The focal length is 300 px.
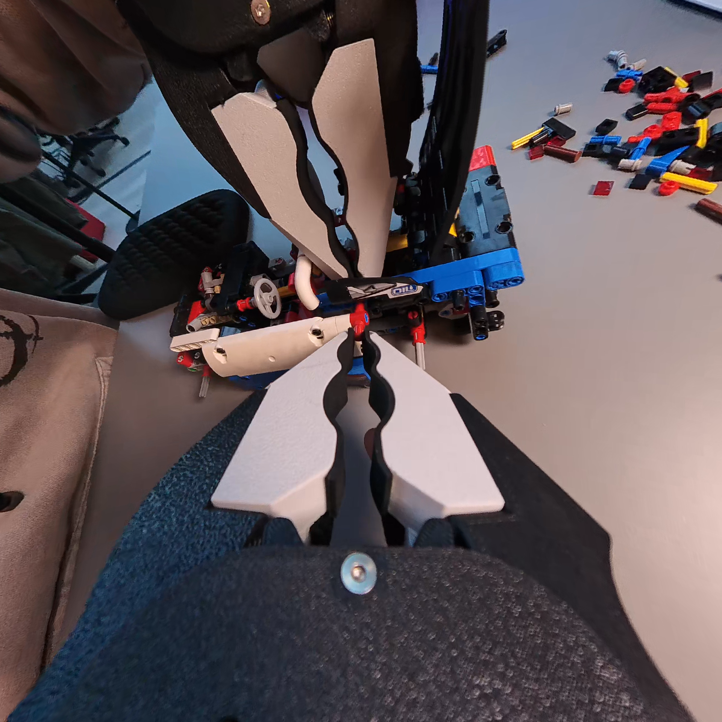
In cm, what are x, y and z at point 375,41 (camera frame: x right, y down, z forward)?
(0.5, -10.3, 9.8)

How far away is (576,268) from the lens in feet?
0.550

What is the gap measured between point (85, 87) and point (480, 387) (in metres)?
0.292

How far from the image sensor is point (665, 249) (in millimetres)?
154

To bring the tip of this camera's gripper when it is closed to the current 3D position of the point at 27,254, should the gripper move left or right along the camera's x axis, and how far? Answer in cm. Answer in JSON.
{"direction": "left", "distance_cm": 133.2}

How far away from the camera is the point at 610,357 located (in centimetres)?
14.5

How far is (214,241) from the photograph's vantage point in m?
0.283

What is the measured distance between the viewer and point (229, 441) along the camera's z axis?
7.8cm

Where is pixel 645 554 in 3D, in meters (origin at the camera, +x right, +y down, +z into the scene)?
(0.108, 0.073, 0.115)

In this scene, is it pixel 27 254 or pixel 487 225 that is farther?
pixel 27 254

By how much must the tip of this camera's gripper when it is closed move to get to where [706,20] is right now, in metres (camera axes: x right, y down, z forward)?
(0.228, -0.210, 0.047)

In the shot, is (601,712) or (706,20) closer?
(601,712)

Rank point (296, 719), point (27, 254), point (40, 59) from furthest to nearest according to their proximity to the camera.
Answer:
point (27, 254) → point (40, 59) → point (296, 719)

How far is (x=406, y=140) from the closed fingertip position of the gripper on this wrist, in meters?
0.081

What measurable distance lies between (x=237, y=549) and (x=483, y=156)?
18.8 centimetres

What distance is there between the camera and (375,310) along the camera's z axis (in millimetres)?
159

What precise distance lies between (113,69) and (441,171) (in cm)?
20.5

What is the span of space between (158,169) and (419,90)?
50.7 cm

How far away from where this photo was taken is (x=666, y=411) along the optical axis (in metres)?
0.129

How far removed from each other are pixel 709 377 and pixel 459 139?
144mm

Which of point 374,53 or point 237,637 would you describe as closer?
point 237,637

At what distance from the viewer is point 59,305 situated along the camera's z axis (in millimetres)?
281

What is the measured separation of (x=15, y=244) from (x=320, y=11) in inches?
68.88

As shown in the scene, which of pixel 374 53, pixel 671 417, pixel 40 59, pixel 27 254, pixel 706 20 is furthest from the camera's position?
pixel 27 254

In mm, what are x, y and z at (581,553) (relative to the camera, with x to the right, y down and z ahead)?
(41, 35, 56)

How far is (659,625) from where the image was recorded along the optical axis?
10.6 cm

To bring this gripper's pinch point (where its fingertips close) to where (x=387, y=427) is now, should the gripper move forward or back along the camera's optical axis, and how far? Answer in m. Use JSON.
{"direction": "back", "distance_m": 0.070}
